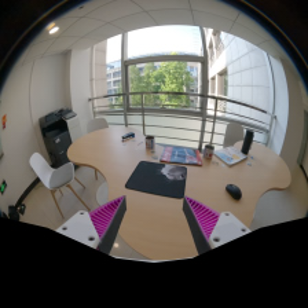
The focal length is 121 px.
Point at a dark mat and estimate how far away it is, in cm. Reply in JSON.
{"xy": [156, 179], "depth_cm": 63.0}
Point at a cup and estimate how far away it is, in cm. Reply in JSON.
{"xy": [150, 142], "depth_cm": 89.8}
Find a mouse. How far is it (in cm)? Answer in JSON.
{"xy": [234, 191], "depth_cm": 47.5}
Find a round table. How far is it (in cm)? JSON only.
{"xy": [131, 220], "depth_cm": 41.9}
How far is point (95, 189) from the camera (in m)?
1.526
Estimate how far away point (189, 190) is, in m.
0.556
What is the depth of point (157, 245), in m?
0.326
